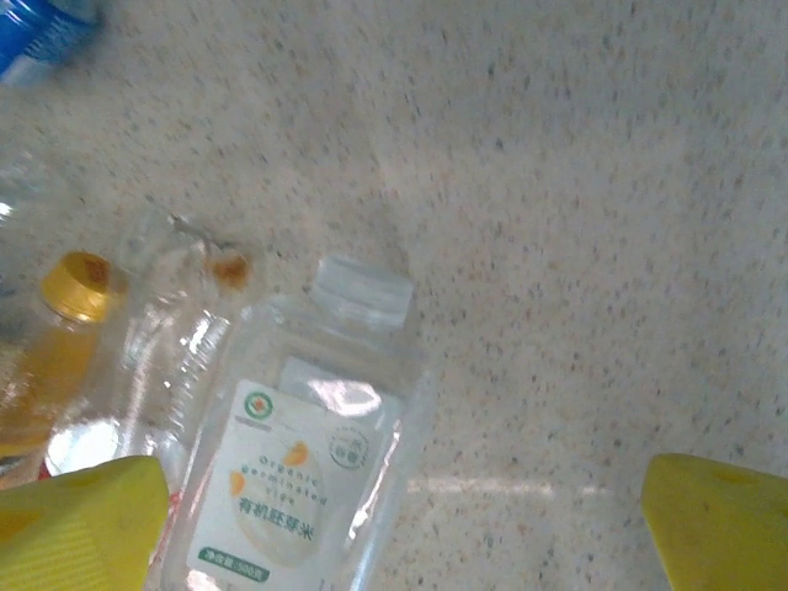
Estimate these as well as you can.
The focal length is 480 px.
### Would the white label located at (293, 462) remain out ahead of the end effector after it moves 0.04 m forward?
yes

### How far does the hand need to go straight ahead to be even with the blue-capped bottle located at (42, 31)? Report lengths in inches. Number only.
6.4

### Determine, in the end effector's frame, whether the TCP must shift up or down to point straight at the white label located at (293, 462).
down

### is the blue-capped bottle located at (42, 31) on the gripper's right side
no

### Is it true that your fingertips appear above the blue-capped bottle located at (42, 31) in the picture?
no

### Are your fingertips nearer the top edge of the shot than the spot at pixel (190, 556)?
yes

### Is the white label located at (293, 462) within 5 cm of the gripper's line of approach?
no

